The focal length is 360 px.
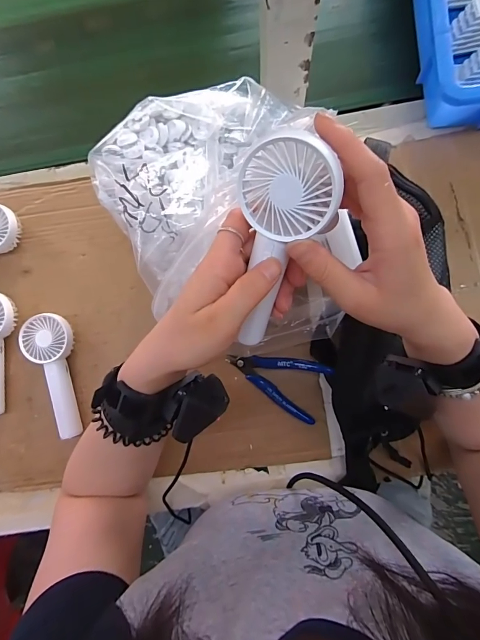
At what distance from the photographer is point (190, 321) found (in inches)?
8.63

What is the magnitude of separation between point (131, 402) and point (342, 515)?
0.649 ft

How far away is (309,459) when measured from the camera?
40.7 centimetres

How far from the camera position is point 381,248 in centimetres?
20.1

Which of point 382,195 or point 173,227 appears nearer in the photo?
point 382,195

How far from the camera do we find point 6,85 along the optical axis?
1.643 feet

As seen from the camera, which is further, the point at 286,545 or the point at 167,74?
the point at 167,74

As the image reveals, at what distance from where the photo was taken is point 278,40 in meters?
0.294

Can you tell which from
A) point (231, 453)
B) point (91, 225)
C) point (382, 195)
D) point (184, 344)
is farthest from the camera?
point (91, 225)

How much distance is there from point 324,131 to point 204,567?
0.292m

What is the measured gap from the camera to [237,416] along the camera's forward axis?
16.55 inches

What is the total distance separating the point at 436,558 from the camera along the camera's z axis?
0.817 ft

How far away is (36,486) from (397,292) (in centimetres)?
43.7

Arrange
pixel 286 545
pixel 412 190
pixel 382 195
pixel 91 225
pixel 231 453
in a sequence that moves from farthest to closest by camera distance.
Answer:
1. pixel 91 225
2. pixel 231 453
3. pixel 412 190
4. pixel 286 545
5. pixel 382 195

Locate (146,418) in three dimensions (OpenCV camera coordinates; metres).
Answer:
(-0.074, 0.078, 0.282)

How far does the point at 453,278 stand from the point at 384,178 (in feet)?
0.986

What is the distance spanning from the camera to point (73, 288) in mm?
441

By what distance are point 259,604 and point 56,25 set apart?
69.9cm

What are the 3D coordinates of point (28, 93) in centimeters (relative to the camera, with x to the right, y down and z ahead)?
(-29.5, -31.6, 49.8)

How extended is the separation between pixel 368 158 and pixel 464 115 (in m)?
0.328

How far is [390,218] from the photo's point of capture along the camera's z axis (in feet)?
0.626

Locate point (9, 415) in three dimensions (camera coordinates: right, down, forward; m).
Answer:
(-0.277, 0.115, 0.429)

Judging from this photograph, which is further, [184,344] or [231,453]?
[231,453]
